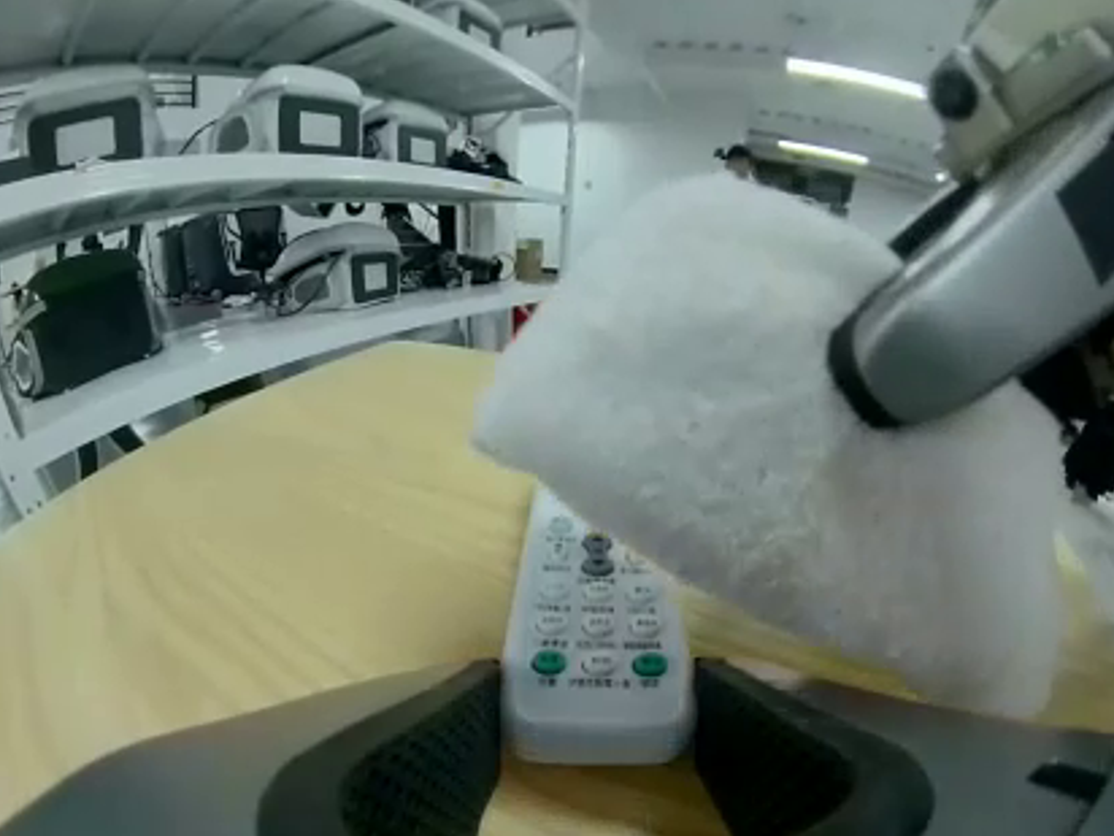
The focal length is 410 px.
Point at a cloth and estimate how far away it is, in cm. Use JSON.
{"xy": [669, 393], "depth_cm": 6.8}
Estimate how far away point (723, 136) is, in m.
3.881
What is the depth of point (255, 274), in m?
3.427
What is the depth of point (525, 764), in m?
0.081
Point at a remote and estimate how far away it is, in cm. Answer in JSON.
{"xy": [596, 653], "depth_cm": 9.4}
